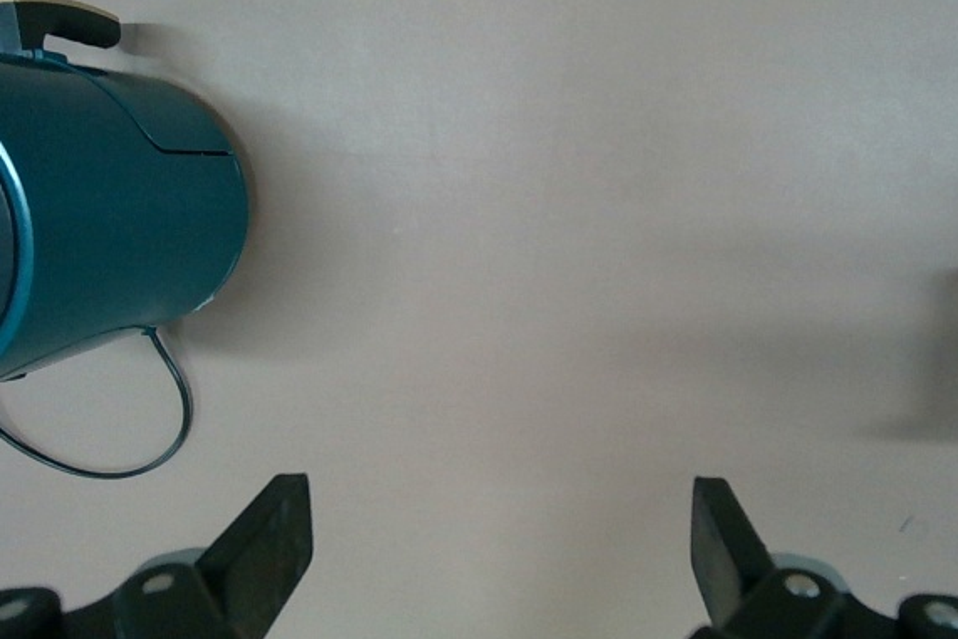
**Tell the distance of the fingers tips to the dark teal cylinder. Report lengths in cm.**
Approx. 39.9 centimeters.

